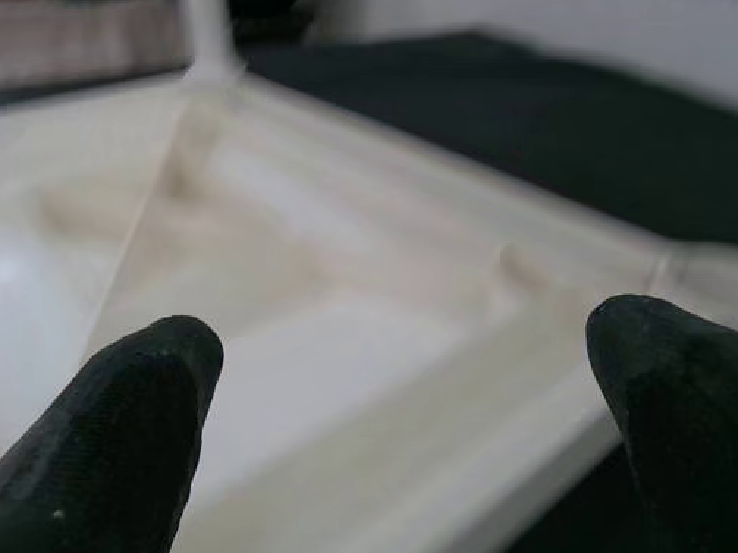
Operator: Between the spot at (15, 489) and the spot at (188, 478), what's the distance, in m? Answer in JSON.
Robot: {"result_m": 0.03}
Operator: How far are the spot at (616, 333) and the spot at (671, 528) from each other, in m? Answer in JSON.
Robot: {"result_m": 0.03}
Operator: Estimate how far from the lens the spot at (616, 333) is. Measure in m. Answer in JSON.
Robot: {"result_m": 0.09}
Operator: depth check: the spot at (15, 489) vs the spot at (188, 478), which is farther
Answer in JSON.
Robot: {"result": "spot at (188, 478)"}
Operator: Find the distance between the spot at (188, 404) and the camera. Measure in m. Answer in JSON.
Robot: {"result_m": 0.09}
